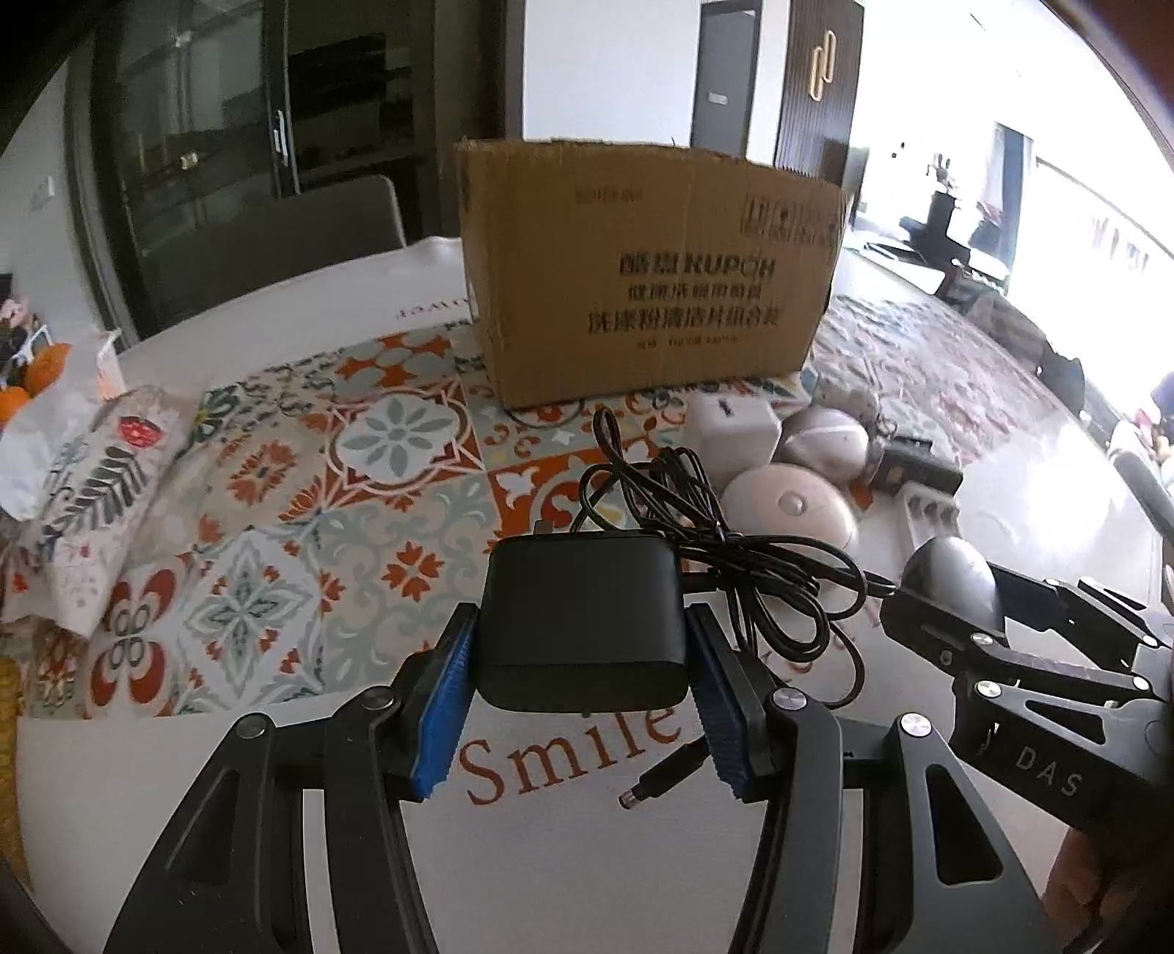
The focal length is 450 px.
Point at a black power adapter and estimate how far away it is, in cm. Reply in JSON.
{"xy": [580, 627], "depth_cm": 10.2}
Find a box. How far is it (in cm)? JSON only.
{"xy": [617, 266], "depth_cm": 21.1}
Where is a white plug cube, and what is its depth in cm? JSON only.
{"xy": [731, 432], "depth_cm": 20.1}
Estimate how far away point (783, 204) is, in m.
0.201
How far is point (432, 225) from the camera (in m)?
1.384
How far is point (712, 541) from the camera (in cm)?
12.7
